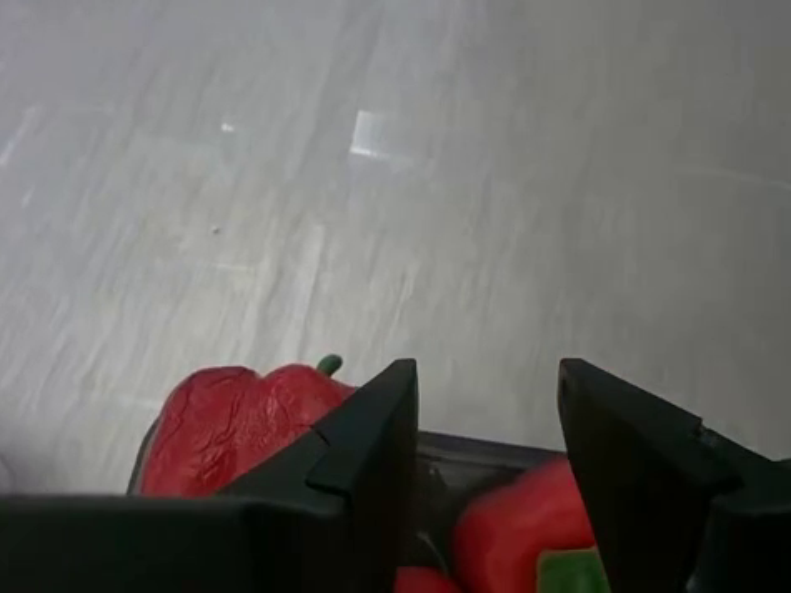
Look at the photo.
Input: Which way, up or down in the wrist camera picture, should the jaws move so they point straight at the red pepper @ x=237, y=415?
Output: Needs to go down.
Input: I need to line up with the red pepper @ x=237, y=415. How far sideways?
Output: Estimate: 6.4 centimetres left.
